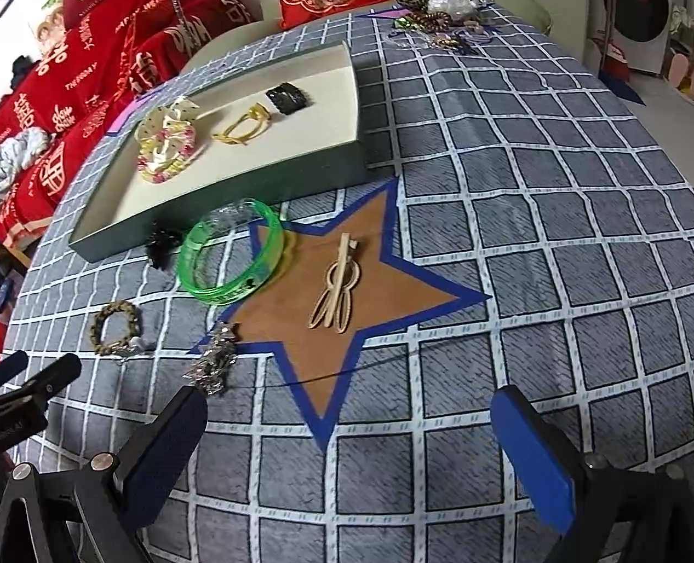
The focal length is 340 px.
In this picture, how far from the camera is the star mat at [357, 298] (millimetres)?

~176 mm

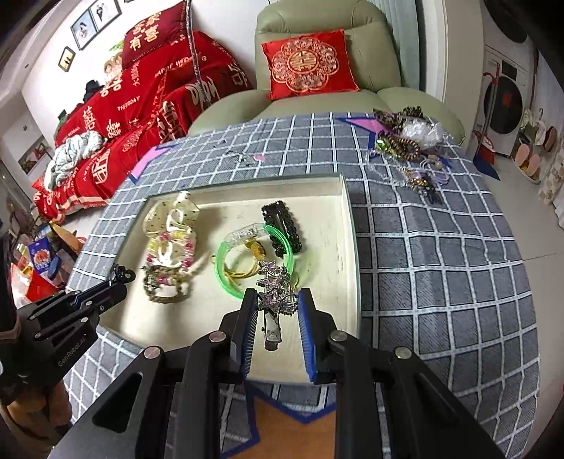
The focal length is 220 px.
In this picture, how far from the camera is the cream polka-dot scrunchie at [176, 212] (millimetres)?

~243 mm

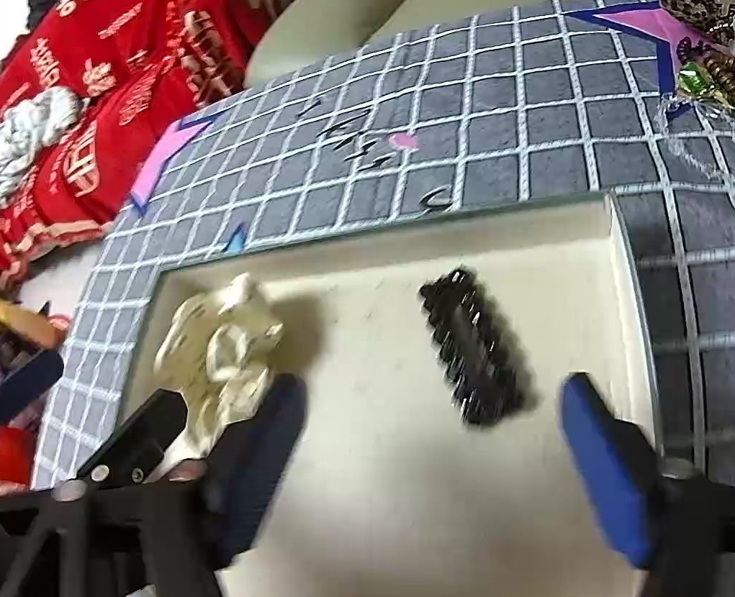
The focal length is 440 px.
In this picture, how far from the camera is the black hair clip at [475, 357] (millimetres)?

~189 mm

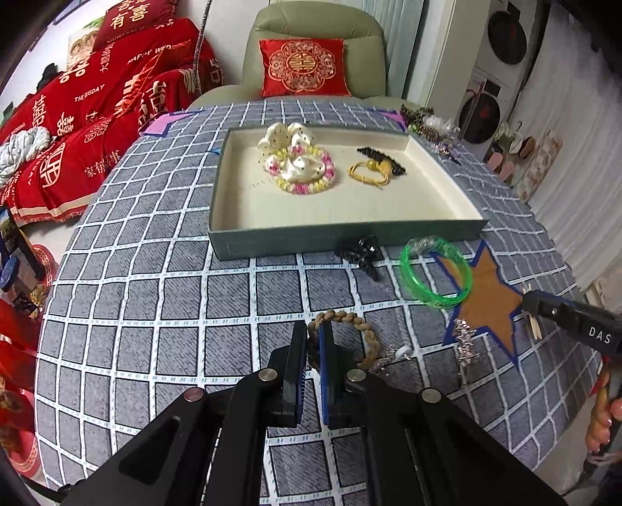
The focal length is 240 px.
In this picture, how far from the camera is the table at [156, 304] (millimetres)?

~162 mm

